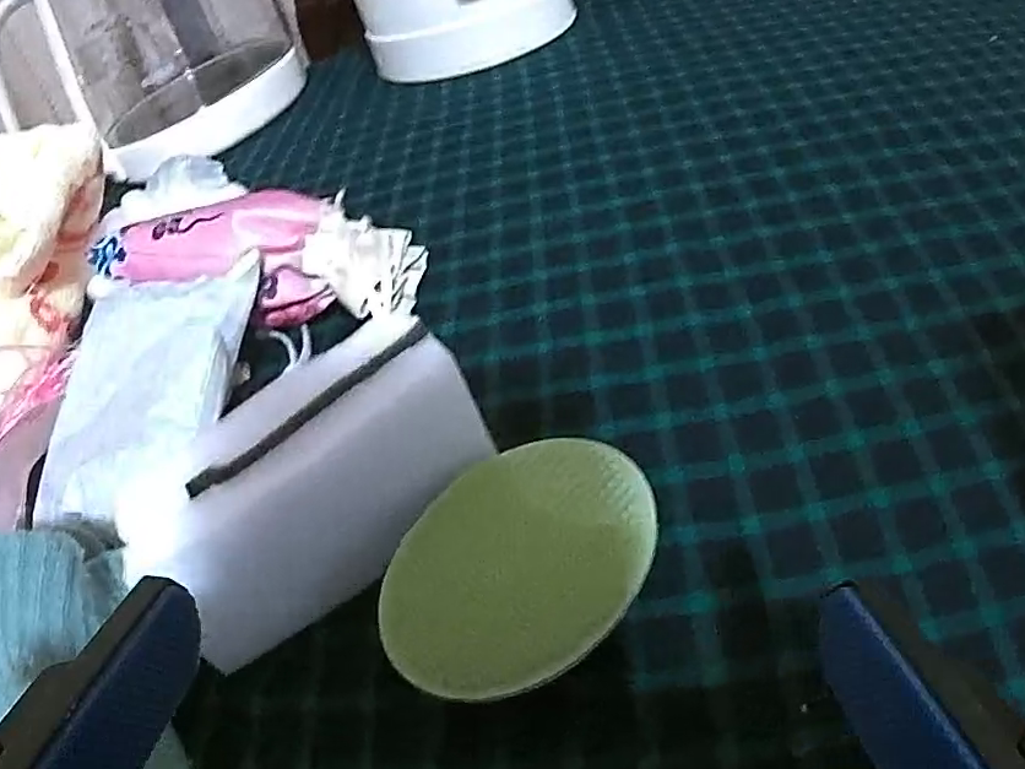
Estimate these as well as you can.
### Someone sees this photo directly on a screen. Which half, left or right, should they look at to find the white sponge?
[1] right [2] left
2

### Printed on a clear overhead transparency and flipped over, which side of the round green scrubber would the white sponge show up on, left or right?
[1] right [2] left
1

